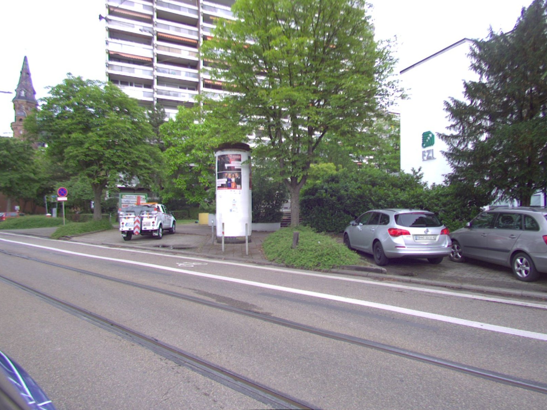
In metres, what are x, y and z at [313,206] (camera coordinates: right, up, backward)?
(2.10, -0.10, -17.69)

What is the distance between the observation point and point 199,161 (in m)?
38.2

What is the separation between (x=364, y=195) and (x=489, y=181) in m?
5.20

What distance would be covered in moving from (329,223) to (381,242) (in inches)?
318

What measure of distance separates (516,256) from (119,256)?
11.8 meters

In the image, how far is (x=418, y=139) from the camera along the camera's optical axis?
963 inches

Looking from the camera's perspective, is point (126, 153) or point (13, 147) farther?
point (13, 147)

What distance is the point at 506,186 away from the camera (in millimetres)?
11780

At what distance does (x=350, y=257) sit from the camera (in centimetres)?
883

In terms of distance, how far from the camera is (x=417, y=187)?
677 inches

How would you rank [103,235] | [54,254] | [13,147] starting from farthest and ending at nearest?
1. [13,147]
2. [103,235]
3. [54,254]

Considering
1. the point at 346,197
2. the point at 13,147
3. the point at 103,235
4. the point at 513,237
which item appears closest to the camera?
the point at 513,237

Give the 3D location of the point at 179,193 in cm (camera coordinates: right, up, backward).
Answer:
(-1014, 116, -3740)

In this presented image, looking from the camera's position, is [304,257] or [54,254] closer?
[304,257]

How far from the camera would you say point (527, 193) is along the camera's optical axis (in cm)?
1139

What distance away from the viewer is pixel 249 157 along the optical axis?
48.8 feet

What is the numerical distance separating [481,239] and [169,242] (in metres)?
13.9

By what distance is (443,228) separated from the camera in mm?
8454

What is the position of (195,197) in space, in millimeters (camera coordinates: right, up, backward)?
(-9033, 846, -40000)

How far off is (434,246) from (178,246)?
36.2 feet

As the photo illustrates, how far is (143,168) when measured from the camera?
2540cm

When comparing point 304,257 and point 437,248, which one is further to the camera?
point 304,257

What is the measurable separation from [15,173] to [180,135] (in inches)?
951
